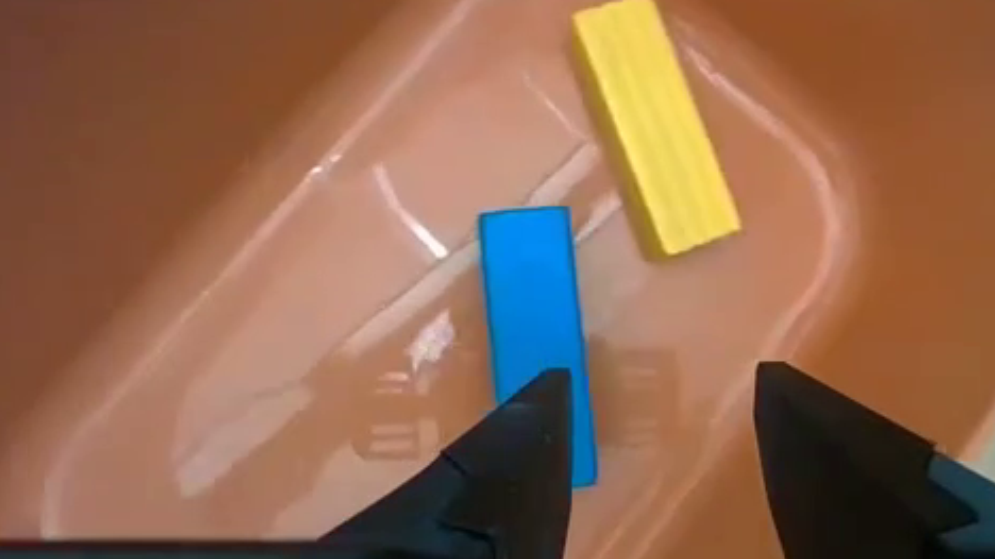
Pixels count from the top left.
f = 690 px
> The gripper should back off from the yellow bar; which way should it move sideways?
Left.
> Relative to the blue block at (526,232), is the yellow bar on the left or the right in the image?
Right.
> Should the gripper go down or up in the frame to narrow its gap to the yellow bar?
Up.
